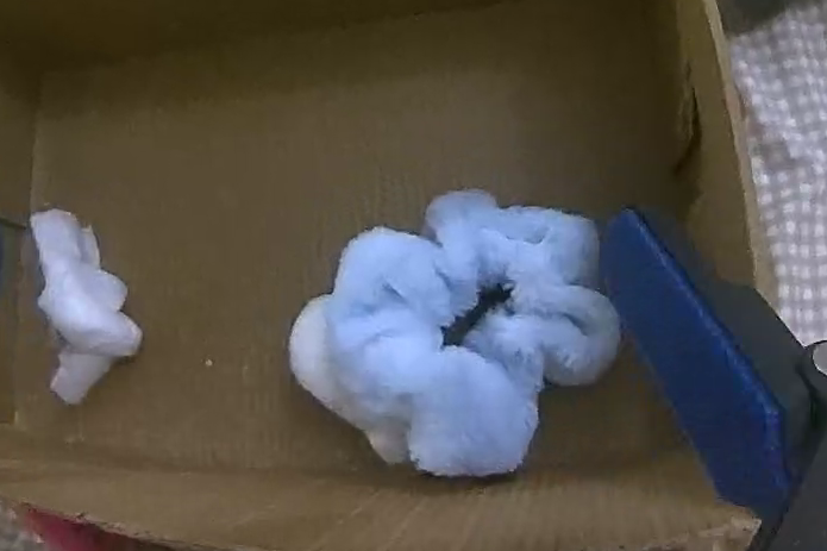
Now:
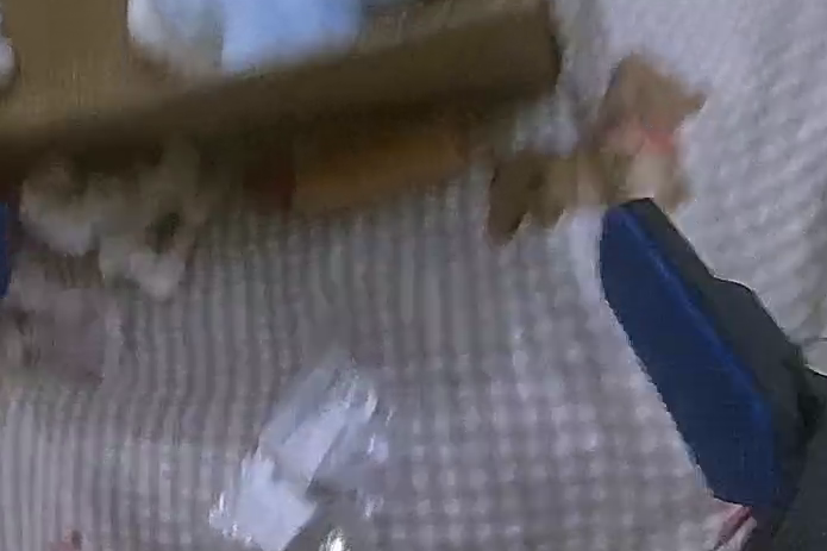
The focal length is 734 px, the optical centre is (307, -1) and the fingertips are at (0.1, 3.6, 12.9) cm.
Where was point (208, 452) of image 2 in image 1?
out of view
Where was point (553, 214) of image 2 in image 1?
out of view
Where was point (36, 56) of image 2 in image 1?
[164, 339]
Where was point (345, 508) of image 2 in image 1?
out of view
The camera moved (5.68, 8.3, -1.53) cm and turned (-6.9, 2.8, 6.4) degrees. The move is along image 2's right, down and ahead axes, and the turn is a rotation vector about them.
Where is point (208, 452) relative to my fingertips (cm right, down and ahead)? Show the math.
Match in image 1: out of view, so can't triangulate
Estimated depth ≈ 18.4 cm
Right of the camera ≈ -2.9 cm
Down from the camera ≈ 13.3 cm
From the fingertips = (right, down, depth) - fingertips = (-2.9, 13.3, 18.4) - (0.1, 3.6, 12.9) = (-3.0, 9.7, 5.5) cm
Would closing now pinch that exact spot? no
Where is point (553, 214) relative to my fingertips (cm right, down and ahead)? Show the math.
Match in image 1: out of view, so can't triangulate
Estimated depth ≈ 18.5 cm
Right of the camera ≈ 6.7 cm
Down from the camera ≈ 5.8 cm
From the fingertips = (right, down, depth) - fingertips = (6.7, 5.8, 18.5) - (0.1, 3.6, 12.9) = (6.6, 2.2, 5.6) cm
Would closing now pinch that exact spot? no
